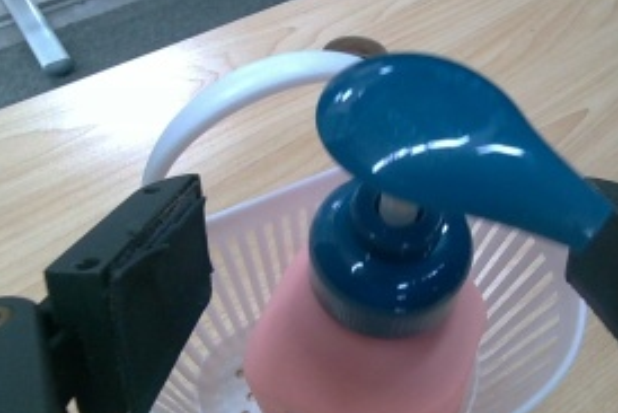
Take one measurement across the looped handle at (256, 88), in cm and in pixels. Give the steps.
True span ≈ 5.2 cm
Endpoints: (152, 151), (323, 49)
Span in pixels = √((323 − 152)² + (151 − 49)²) = 199 px
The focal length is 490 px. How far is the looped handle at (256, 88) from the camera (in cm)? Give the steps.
Depth = focal length × true span ÷ span in pixels = 490 × 5.2 ÷ 199 = 12.8 cm
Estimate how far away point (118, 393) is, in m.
0.072
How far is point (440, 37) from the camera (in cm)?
37.2
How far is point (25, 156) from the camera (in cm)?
28.3
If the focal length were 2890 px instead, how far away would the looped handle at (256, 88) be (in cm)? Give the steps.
Depth = focal length × true span ÷ span in pixels = 2890 × 5.2 ÷ 199 = 75.5 cm
